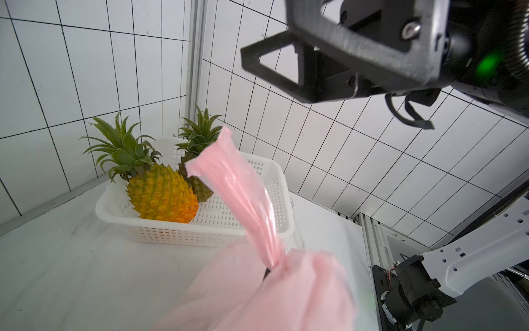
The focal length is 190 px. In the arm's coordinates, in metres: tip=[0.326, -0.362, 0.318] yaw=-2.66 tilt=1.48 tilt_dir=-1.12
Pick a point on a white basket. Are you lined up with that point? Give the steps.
White basket: pixel (200, 232)
Spot straight below the gripper: below the picture
Offset right in the picture ~ -0.066 m
Offset up in the picture ~ 0.162 m
Picture right, in the arm's axes = (cos(yaw), sin(yaw)) = (cos(-2.66), sin(-2.66)) = (-0.886, -0.463)
Picture up, in the arm's axes = (-sin(yaw), cos(yaw)) = (0.463, -0.886)
Move = offset right * picture right + offset up * picture up = -0.066 * (-0.886, -0.463) + 0.162 * (0.463, -0.886) = (0.133, -0.113) m
Goal = tip + move = (0.326, -0.362) + (0.133, -0.113) = (0.459, -0.475) m
Length of the move = sqrt(0.133**2 + (-0.113)**2) = 0.175 m
Lined up (within 0.02 m)? 0.175 >= 0.02, so no
